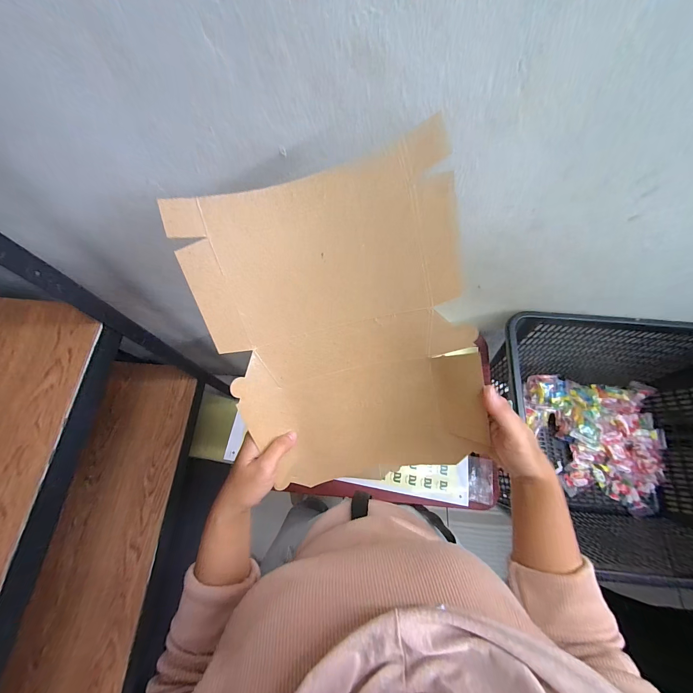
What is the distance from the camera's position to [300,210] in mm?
266

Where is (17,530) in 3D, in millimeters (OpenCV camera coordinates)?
(-433, 242, 395)

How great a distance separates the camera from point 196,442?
872 mm

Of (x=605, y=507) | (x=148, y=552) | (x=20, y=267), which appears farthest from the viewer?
(x=605, y=507)

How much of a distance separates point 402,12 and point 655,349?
907 mm

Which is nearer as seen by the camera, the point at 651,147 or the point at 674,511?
the point at 651,147

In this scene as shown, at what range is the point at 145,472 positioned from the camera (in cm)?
76.3

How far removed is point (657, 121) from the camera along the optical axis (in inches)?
10.43

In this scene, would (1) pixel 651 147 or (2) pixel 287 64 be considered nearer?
(2) pixel 287 64

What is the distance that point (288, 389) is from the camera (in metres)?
0.323

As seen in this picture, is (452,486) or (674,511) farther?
(674,511)

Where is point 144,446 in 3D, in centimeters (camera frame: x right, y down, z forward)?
(-53.6, 26.4, 79.5)

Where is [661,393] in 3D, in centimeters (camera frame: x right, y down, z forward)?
(81.4, 12.0, 77.5)

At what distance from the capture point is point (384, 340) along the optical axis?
30.7cm

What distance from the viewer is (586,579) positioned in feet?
0.939

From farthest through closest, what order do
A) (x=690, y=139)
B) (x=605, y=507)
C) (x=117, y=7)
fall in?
(x=605, y=507)
(x=690, y=139)
(x=117, y=7)

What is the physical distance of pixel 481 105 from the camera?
266 mm

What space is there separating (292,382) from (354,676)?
0.728 feet

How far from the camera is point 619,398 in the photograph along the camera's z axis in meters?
0.812

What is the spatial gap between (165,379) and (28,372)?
1.251ft

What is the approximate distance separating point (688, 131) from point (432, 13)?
257 mm

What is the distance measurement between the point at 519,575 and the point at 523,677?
167 millimetres

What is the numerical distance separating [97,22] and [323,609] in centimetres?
48.5
